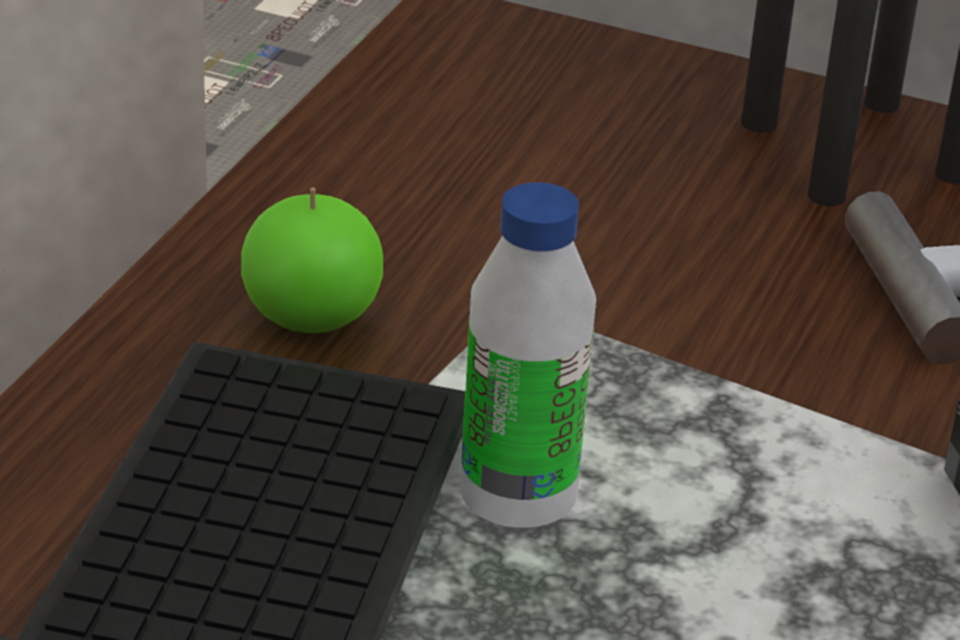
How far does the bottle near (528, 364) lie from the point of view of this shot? About 90.2 centimeters from the camera.
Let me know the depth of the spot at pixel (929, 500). Depth: 97.9 centimeters.
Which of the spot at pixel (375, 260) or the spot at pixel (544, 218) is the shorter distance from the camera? That would be the spot at pixel (544, 218).
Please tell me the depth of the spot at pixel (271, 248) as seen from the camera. I'd say 102.4 centimeters.
